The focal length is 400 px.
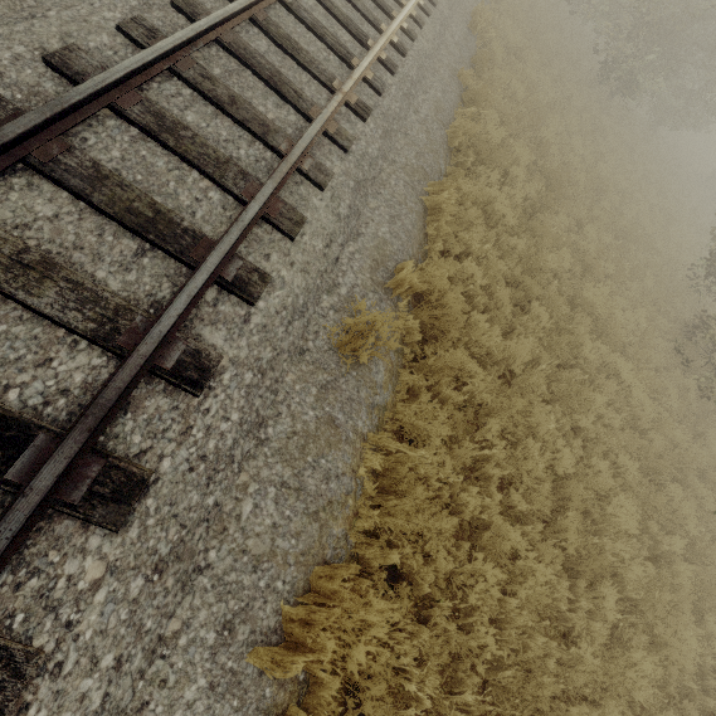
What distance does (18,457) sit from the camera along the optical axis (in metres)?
2.37

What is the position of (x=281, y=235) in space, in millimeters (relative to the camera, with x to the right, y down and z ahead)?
(-791, -1273, 4200)

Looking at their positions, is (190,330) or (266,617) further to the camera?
(190,330)

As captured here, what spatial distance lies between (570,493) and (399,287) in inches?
151

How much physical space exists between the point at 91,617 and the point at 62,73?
418cm

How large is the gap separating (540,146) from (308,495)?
480 inches

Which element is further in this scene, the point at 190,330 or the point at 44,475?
the point at 190,330

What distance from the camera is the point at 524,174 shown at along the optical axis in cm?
952

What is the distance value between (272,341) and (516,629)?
4.01 meters

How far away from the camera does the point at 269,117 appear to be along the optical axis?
483cm

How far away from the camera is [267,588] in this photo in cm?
300

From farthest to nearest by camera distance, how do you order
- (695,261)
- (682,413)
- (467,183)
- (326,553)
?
1. (695,261)
2. (682,413)
3. (467,183)
4. (326,553)

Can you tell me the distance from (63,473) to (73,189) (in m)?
2.14

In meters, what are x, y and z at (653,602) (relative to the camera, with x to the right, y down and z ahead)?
(4.29, 3.53, 5.74)

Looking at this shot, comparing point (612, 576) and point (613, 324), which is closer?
point (612, 576)

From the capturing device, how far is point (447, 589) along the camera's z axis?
14.8 feet

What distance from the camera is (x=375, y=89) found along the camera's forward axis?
6.49 metres

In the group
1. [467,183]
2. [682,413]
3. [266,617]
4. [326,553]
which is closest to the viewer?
[266,617]

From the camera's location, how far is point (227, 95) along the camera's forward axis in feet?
14.7

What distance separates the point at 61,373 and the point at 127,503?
3.15 ft

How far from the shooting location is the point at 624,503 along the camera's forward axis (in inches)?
252

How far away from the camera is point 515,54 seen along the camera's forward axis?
14.1 metres

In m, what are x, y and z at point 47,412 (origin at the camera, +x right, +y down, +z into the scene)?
(-1.92, 0.33, 2.57)
